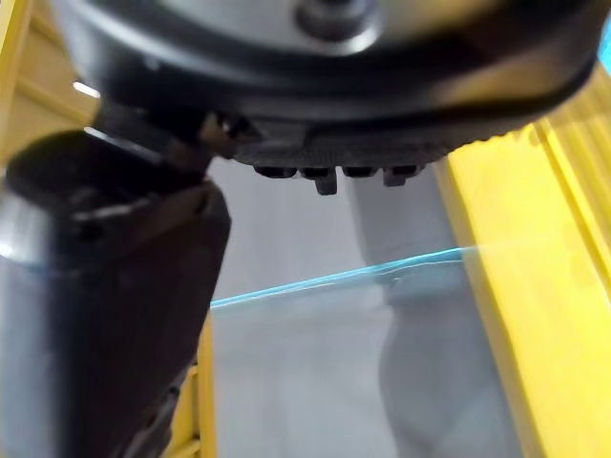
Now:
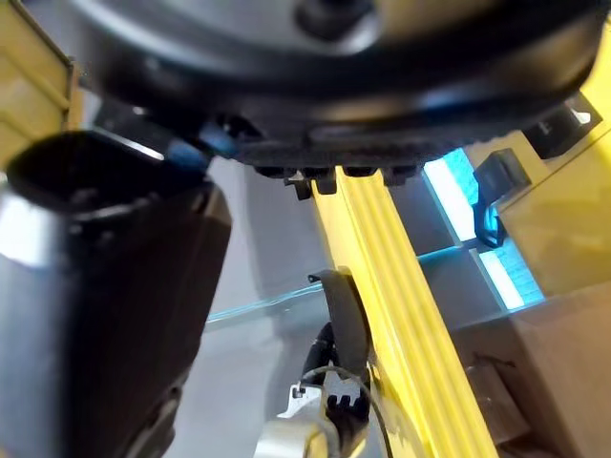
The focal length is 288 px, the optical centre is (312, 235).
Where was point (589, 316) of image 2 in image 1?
out of view
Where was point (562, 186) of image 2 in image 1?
out of view
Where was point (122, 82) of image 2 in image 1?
on the gripper
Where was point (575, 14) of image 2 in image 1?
on the gripper
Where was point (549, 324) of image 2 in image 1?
out of view
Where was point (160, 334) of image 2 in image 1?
on the gripper
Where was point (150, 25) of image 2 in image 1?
moved
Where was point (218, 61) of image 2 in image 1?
moved
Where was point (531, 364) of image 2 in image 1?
out of view
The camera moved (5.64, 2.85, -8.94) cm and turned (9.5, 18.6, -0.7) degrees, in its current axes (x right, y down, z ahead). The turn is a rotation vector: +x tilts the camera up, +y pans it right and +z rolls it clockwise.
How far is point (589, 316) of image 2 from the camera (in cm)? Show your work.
Match in image 1: out of view, so can't triangulate
Depth: about 40.7 cm
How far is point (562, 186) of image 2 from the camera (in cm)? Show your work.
Match in image 1: out of view, so can't triangulate
Depth: about 59.7 cm
